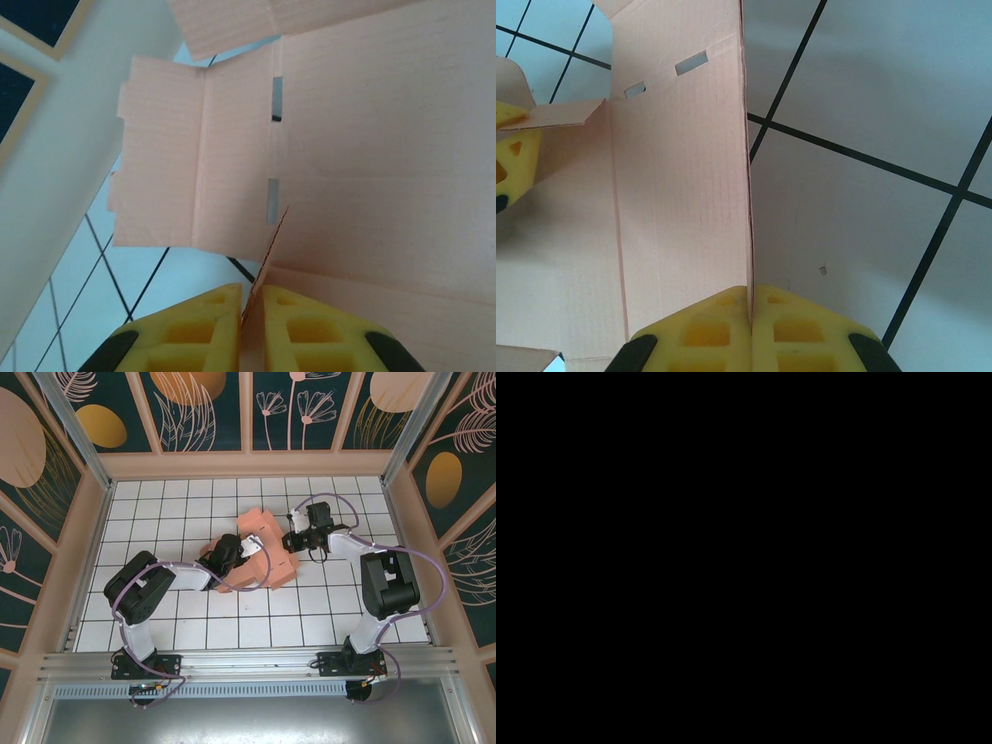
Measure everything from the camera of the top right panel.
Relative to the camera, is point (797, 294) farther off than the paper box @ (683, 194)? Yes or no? yes
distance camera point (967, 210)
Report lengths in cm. 13.0 cm
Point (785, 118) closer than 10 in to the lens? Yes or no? yes
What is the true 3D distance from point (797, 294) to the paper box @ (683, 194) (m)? 0.076 m
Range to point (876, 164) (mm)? 148 mm
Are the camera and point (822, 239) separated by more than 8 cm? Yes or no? yes
